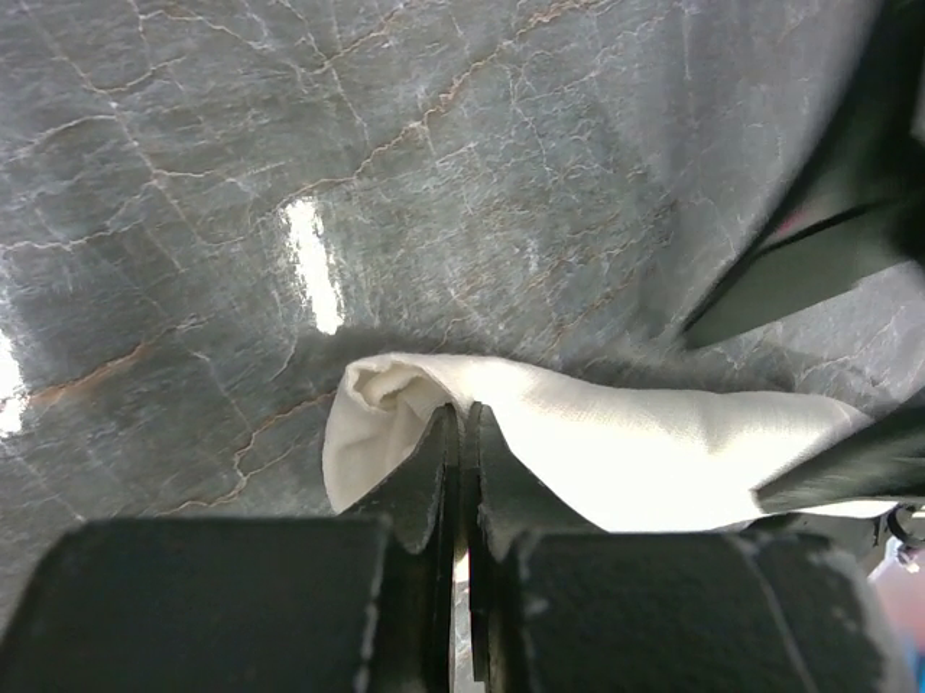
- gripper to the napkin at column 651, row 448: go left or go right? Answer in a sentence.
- Relative to the gripper, the napkin at column 651, row 448 is on the right.
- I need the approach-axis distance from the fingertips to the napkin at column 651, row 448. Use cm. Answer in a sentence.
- The fingertips would draw level with the napkin at column 651, row 448 after a forward move of 1.5 centimeters.
